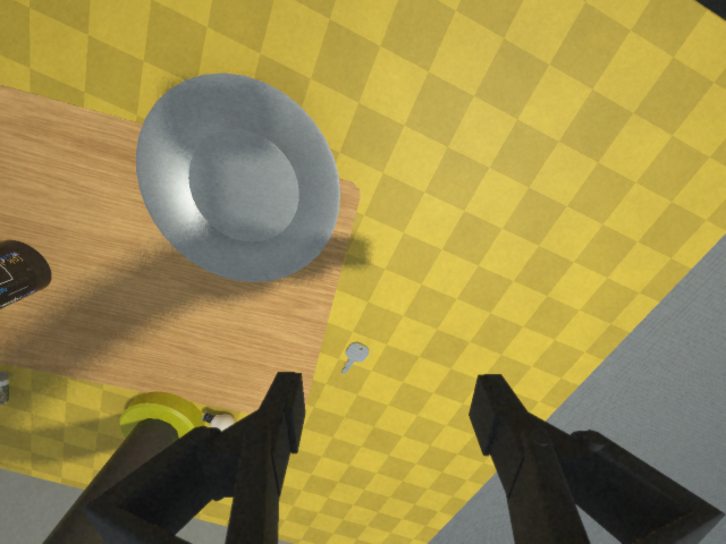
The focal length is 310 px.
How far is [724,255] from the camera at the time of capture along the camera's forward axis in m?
1.097

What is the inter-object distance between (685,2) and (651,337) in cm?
146.9

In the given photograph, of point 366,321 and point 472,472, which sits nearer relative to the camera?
point 366,321

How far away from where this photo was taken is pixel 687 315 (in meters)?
1.199

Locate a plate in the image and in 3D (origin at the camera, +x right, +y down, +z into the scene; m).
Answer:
[237,177], at (-0.105, -0.079, 0.257)

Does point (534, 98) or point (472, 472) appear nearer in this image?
point (534, 98)

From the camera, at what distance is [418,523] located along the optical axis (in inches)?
18.14

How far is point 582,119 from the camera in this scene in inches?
9.46

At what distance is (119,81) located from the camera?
0.235 meters

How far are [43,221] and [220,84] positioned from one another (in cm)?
21.6

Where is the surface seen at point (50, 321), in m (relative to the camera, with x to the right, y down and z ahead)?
(-0.329, 0.052, 0.324)

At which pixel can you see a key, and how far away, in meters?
(355, 355), 0.333 meters

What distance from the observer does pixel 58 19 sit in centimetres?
22.0

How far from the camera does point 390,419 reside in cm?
37.5

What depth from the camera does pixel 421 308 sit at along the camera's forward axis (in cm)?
31.1

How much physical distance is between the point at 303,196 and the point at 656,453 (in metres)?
2.179

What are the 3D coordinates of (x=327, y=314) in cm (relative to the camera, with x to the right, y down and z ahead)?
(-3.7, 4.4, 31.5)

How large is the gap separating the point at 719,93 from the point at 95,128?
485 millimetres

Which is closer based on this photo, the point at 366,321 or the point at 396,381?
the point at 366,321

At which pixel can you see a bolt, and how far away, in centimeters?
(5, 385), 35.1 centimeters

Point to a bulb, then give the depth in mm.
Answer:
(218, 421), 359 mm
